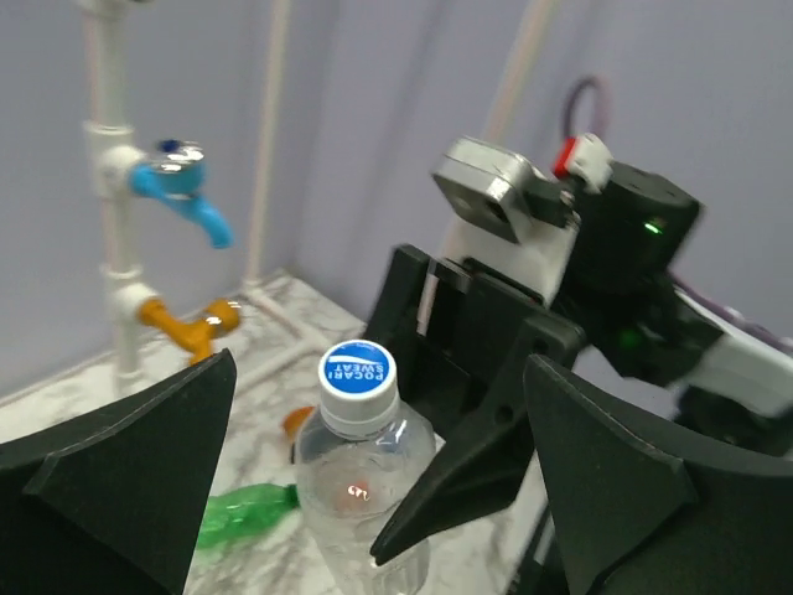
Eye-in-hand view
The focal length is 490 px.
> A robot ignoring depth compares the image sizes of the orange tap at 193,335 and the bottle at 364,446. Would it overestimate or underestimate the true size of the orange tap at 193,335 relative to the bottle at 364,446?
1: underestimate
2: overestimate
1
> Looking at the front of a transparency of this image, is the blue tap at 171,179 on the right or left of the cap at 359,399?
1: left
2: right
1
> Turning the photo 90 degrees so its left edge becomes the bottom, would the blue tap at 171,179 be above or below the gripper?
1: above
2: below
2
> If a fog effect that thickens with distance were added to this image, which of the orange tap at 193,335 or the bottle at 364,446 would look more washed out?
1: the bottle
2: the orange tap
2
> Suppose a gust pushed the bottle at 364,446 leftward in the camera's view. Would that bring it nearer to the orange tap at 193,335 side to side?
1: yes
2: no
1
